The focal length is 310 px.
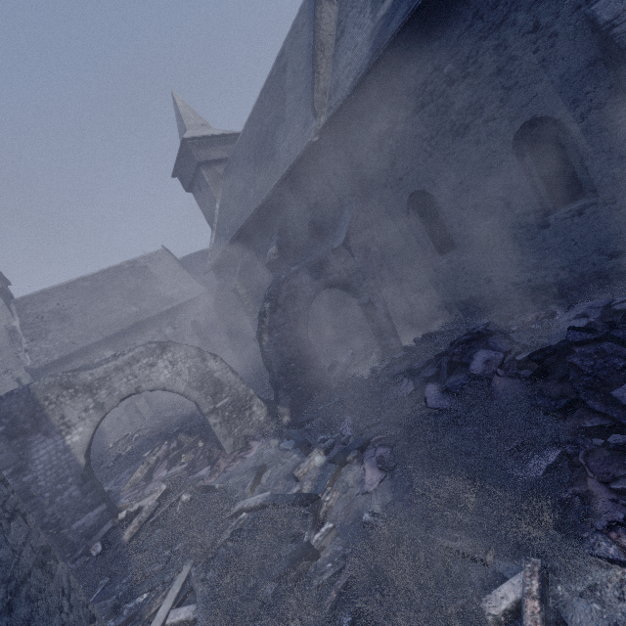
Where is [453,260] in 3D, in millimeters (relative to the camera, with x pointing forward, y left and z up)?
(8750, -3924, 1463)

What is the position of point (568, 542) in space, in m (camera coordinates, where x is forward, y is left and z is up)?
(2.81, -2.29, -2.06)

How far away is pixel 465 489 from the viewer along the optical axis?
387 centimetres

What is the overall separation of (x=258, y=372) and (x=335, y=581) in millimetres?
14352

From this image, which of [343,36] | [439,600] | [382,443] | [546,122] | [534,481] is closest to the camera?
[439,600]

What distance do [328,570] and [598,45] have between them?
29.3ft

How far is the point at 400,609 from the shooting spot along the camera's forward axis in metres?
2.85

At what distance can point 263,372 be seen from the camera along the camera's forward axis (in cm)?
1683

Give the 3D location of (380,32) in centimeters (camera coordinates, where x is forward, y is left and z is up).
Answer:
(777, -169, 696)

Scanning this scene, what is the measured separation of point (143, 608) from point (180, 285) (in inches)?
1028

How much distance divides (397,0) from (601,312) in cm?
824

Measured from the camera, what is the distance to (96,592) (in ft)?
19.5

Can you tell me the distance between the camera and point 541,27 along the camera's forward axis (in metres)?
5.62

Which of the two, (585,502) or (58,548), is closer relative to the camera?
(585,502)

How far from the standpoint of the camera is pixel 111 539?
23.3 feet

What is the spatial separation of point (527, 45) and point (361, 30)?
5.01 m

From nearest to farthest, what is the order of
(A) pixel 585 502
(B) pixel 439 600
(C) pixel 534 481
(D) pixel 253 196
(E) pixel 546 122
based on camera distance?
(B) pixel 439 600 < (A) pixel 585 502 < (C) pixel 534 481 < (E) pixel 546 122 < (D) pixel 253 196

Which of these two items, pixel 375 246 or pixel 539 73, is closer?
pixel 539 73

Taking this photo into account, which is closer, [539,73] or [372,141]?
[539,73]

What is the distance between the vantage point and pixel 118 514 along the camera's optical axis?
790cm

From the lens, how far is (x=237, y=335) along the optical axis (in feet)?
68.4

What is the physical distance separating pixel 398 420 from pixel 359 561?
97.9 inches

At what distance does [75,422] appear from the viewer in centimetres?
757
